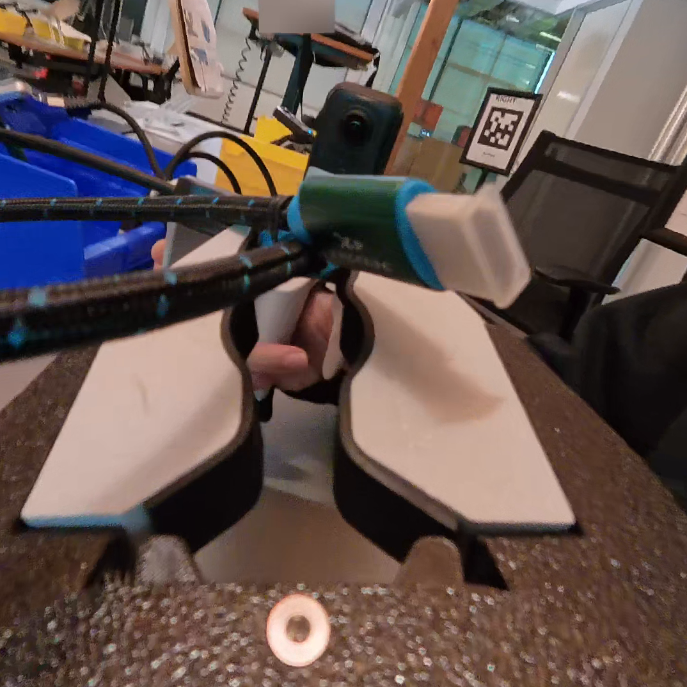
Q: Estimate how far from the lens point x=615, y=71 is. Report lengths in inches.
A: 143.1
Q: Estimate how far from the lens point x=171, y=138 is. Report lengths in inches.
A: 47.6
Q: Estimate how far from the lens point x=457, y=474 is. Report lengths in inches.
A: 2.8
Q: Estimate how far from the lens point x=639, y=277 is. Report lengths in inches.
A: 141.9
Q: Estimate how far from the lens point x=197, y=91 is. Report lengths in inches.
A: 44.7
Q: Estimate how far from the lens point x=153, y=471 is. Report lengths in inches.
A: 2.7
